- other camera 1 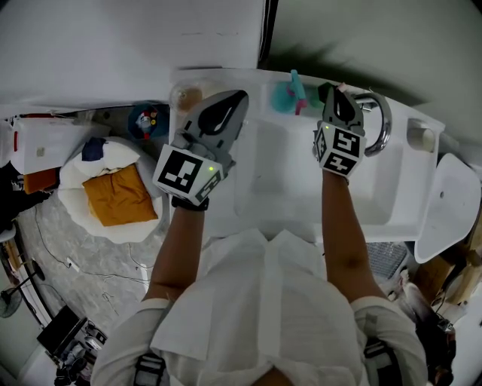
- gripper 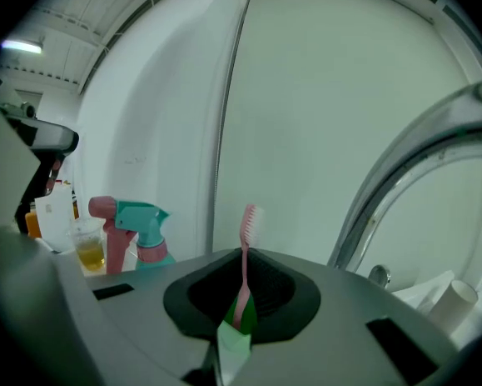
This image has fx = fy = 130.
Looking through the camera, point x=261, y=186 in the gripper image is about 29 cm away.
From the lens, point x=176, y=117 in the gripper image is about 22 cm away.
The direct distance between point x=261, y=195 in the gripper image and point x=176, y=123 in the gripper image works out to 24 cm.
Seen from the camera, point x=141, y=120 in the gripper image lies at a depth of 20 cm.
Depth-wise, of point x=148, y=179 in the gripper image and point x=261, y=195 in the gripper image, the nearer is point x=148, y=179 in the gripper image.
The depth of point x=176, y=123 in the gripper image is 22 cm.
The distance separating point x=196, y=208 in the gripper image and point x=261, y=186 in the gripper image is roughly 18 cm.
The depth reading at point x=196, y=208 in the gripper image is 32 cm.
